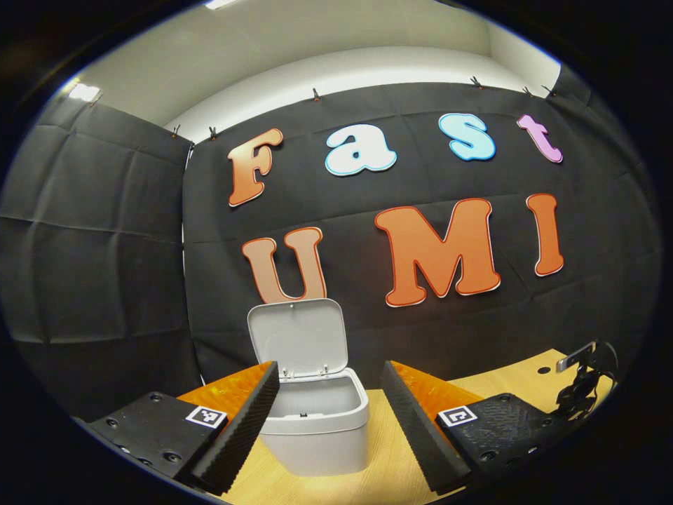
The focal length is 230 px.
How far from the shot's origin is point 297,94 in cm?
94.1

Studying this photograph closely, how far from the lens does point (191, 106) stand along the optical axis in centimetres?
132.4

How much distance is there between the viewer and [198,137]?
1079mm

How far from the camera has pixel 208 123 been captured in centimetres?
115.9

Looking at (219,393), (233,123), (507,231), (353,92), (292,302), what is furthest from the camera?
(233,123)

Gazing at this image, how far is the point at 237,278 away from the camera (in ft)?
2.687

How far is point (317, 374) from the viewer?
458mm

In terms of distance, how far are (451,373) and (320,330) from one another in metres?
0.571

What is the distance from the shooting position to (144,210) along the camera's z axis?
651 mm

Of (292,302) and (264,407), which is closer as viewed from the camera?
(264,407)

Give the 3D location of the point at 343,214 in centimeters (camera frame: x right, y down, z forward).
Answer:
(2.2, -13.8, 71.7)

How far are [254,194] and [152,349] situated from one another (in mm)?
818

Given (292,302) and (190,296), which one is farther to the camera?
(190,296)

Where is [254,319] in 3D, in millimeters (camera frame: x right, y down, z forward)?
(-177, 165, 442)

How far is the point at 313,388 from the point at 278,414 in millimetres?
137

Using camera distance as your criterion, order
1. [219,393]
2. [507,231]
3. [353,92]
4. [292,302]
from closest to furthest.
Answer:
[219,393], [292,302], [507,231], [353,92]

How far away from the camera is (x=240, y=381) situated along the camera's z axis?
10.2cm

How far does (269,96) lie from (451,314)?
1573 mm

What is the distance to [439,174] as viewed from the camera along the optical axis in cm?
64.2

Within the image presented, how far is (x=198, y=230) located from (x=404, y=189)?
858mm

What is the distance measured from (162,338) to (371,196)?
98.3cm

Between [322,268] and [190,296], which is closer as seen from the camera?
[322,268]

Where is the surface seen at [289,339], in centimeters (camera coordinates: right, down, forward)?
(-10.3, 22.0, 45.5)
